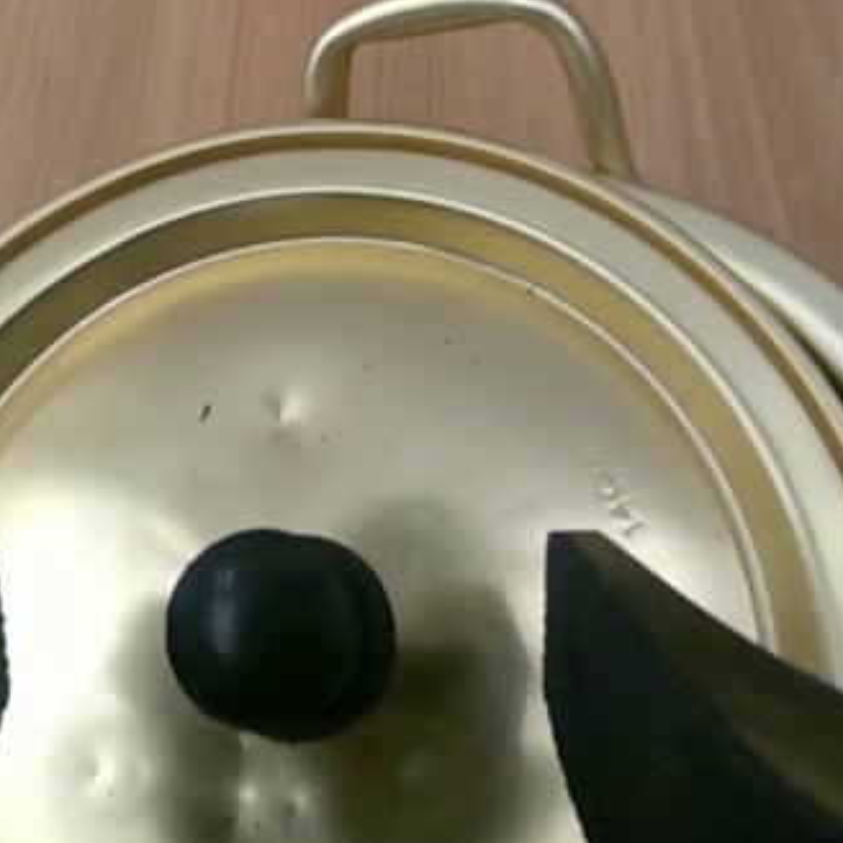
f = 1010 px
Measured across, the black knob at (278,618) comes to 0.027 meters.
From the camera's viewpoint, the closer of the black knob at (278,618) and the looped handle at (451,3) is the black knob.
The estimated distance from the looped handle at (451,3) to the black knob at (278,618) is 0.106 meters.
